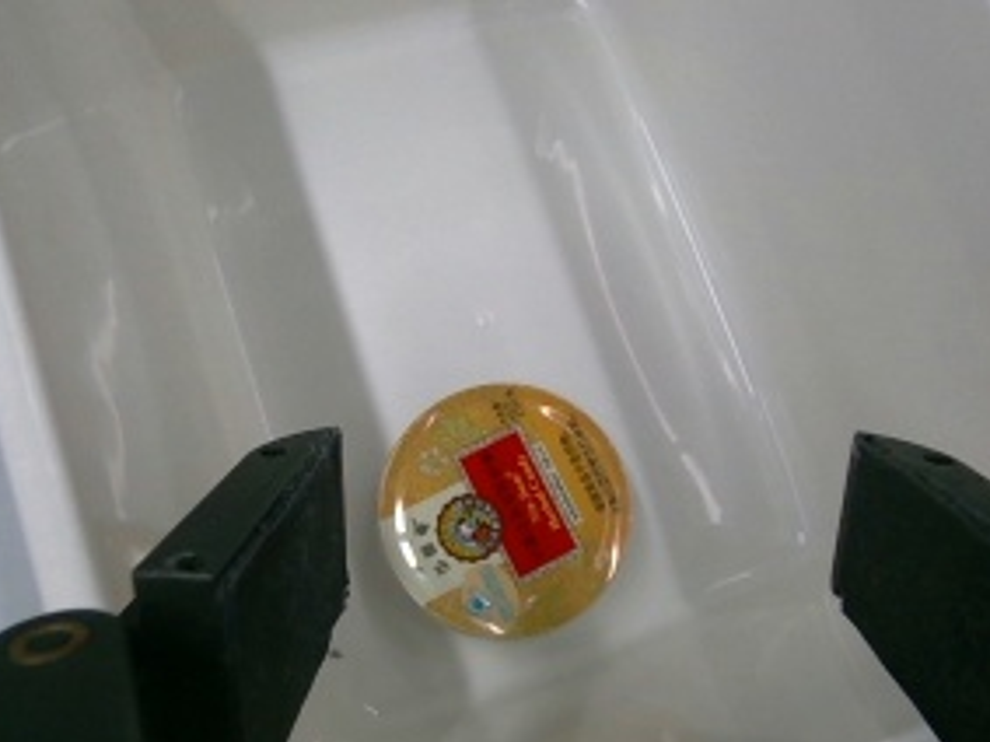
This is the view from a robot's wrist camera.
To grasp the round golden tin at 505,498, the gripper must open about 6.8 cm.
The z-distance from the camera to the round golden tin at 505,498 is 20.8 cm.
